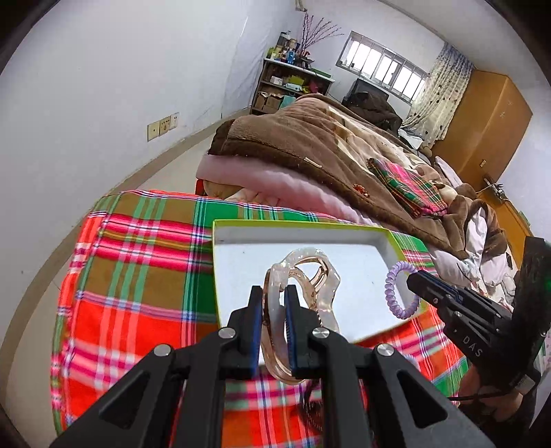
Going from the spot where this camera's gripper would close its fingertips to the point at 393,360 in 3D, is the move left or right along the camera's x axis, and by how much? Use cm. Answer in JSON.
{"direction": "right", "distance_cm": 4.3}

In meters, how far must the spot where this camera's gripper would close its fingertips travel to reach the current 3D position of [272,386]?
0.10

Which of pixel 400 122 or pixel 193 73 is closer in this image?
pixel 193 73

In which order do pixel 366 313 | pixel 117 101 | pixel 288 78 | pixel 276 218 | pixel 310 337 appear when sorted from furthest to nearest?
pixel 288 78, pixel 117 101, pixel 276 218, pixel 366 313, pixel 310 337

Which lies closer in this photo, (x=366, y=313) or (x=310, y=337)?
(x=310, y=337)

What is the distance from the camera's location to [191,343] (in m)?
0.17

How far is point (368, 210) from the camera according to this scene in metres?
0.46

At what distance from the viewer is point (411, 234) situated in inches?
18.81

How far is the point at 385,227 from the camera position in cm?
46.7

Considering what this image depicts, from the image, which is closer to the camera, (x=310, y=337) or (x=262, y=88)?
(x=310, y=337)

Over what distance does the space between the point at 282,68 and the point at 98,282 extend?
2.41 metres

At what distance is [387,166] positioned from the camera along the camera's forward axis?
70.3 cm

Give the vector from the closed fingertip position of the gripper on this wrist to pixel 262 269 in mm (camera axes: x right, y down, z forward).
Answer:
(-11, 2, 111)

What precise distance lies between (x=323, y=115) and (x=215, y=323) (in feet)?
2.94

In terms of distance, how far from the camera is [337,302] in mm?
239

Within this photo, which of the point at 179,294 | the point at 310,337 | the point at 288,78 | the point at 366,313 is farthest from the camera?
the point at 288,78

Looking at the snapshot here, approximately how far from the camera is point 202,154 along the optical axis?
4.194ft

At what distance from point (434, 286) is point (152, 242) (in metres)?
0.29

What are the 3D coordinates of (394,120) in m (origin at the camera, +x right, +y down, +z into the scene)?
(1.340, -1.280, 1.772)

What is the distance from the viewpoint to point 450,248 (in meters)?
0.50

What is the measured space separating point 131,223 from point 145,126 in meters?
0.87

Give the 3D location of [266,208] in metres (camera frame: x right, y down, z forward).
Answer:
(-0.009, -0.042, 0.306)

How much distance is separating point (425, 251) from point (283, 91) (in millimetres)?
2146

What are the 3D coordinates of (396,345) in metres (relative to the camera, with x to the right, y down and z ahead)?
(0.165, 0.143, 0.218)

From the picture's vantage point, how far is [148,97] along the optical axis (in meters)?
0.68

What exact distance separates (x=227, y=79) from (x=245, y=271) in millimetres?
1595

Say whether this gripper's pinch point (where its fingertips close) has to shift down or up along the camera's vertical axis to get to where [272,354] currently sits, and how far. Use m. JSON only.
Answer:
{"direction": "down", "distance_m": 0.031}
